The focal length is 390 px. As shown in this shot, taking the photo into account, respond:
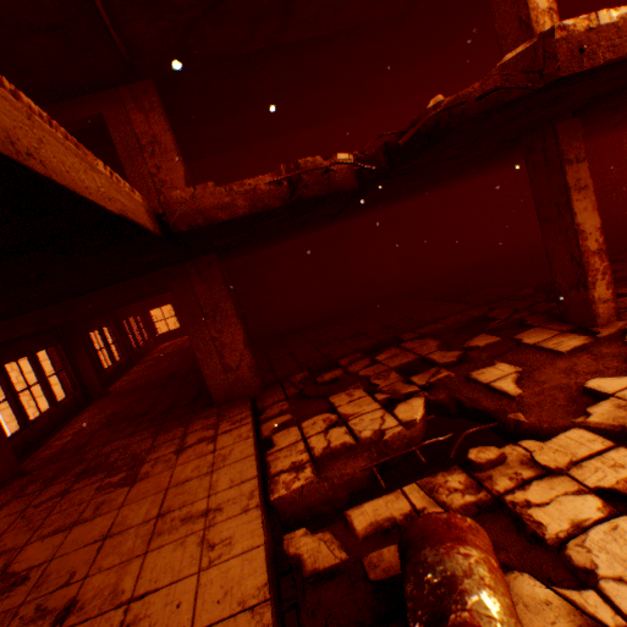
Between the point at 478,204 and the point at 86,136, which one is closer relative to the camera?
the point at 86,136

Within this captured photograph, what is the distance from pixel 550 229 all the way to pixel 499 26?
274 cm

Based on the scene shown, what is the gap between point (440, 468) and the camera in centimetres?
825

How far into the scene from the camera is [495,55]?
11.1 meters

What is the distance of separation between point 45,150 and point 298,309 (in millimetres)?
11002

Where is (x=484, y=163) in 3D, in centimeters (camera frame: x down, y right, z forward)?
(-276, 314, 732)

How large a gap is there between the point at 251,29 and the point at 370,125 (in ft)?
22.5

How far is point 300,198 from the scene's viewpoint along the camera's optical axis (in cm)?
396

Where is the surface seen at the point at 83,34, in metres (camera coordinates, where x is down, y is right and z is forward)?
(-3.58, -2.97, 5.03)

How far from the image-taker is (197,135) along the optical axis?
9499 millimetres

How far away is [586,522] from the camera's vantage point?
254 centimetres

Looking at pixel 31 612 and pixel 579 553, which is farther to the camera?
pixel 31 612

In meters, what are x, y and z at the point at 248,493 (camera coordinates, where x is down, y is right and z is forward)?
(1.85, -0.67, 3.97)

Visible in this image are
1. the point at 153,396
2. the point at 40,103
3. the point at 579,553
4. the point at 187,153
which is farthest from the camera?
the point at 187,153

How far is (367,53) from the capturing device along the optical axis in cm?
827

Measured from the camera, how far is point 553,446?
11.1 ft

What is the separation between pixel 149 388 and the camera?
35.2 feet

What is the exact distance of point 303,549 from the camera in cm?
310

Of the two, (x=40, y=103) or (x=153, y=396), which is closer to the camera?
(x=40, y=103)

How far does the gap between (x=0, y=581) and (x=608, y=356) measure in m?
6.98

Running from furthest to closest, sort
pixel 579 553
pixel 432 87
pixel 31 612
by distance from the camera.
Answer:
pixel 432 87 → pixel 31 612 → pixel 579 553

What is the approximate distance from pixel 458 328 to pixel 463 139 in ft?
14.1

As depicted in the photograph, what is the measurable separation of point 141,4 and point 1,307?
160 inches
